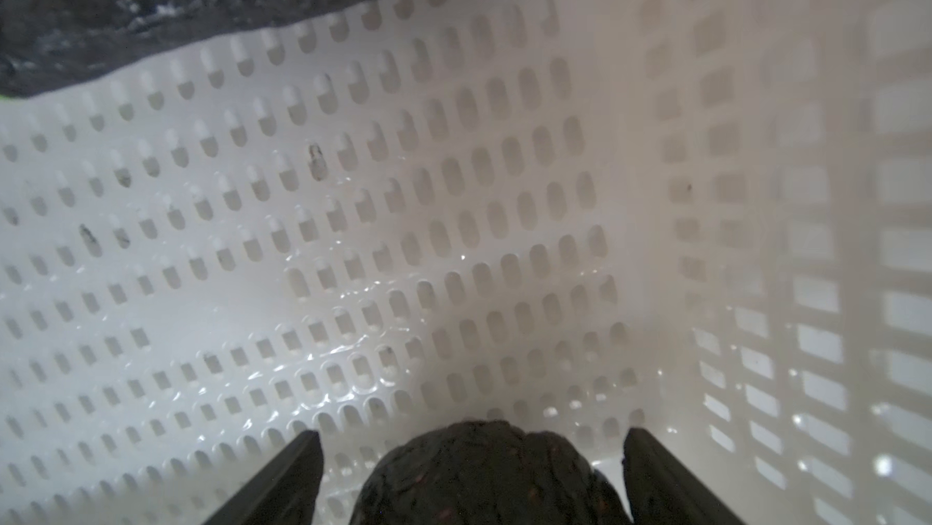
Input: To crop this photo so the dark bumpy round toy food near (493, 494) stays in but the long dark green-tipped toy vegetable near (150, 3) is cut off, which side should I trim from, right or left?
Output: Left
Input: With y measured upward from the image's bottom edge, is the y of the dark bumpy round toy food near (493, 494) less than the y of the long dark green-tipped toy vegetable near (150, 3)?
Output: Yes
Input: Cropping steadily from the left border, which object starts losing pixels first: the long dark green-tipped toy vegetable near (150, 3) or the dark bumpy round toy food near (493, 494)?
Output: The long dark green-tipped toy vegetable
